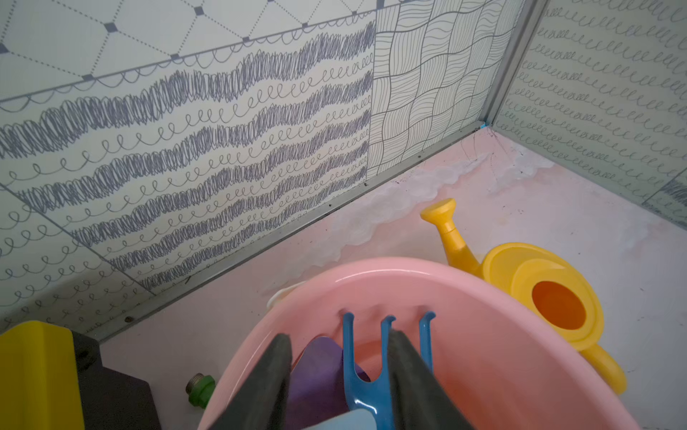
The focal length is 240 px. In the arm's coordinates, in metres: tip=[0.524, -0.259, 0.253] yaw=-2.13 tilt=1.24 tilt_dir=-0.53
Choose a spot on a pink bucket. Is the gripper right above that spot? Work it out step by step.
Pink bucket: pixel (511, 373)
Where the gripper would land: (353, 401)
Offset right in the picture ≈ 0.107 m
Offset up in the picture ≈ 0.008 m
Picture right, in the arm's axes = (cos(yaw), sin(yaw)) = (cos(-2.13), sin(-2.13)) = (-0.531, -0.848)
Picture up, in the arm's axes = (-sin(yaw), cos(yaw)) = (0.848, -0.531)
Move = offset right × picture right + offset up × picture up = 0.107 × (-0.531, -0.848) + 0.008 × (0.848, -0.531) = (-0.050, -0.095) m
New position = tip + move = (0.524, -0.259) + (-0.050, -0.095) = (0.474, -0.354) m
Length of the move = √((-0.050)² + (-0.095)²) = 0.107 m
Lined up (within 0.02 m)? 0.107 ≥ 0.02, so no
